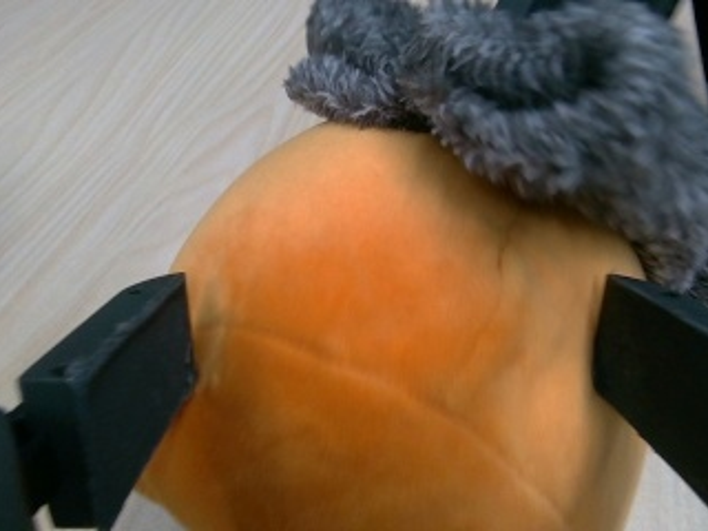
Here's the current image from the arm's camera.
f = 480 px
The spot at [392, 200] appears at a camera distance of 0.09 metres.
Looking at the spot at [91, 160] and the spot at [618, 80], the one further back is the spot at [91, 160].
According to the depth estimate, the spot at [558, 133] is 0.09 metres from the camera.
